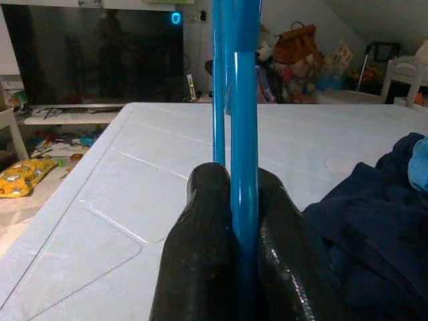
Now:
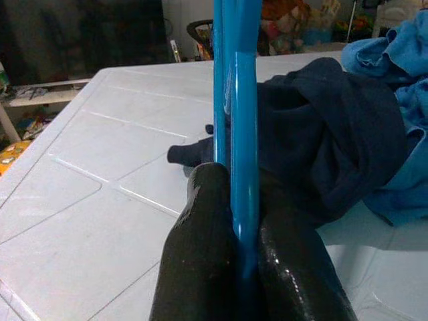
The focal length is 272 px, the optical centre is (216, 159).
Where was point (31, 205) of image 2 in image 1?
[64, 267]
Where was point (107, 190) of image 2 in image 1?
[147, 255]
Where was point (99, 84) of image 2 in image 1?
[128, 120]
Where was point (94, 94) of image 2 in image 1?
[122, 131]
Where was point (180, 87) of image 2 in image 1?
[210, 131]
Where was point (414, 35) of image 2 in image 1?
out of view
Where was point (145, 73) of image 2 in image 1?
[172, 111]
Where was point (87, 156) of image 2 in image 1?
[122, 206]
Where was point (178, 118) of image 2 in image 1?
hidden
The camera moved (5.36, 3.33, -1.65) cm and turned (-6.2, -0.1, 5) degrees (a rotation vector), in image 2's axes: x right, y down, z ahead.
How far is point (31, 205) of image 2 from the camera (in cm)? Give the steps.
Same point in image 1: (64, 267)
Lens distortion: small
Corrected for the turn = (64, 267) rotated by (6.2, 0.1, -5) degrees = (79, 246)
Shift in x = 79 - 31 = 48 px
Pixels from centre = 79 - 216 = -137 px
Depth = (focal length * move right - pixels from centre * move ahead) / shift = (272 * 5.36 - (-137) * (-1.65)) / 48 = (1457.92 - 226.05) / 48 = 1231.87 / 48 = 25.7 cm
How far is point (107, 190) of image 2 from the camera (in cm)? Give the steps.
Same point in image 1: (147, 255)
Lens distortion: small
Corrected for the turn = (147, 255) rotated by (6.2, 0.1, -5) degrees = (157, 228)
Shift in x = 157 - 107 = 50 px
Pixels from centre = 157 - 216 = -59 px
Depth = (focal length * move right - pixels from centre * move ahead) / shift = (272 * 5.36 - (-59) * (-1.65)) / 50 = (1457.92 - 97.35) / 50 = 1360.57 / 50 = 27.2 cm
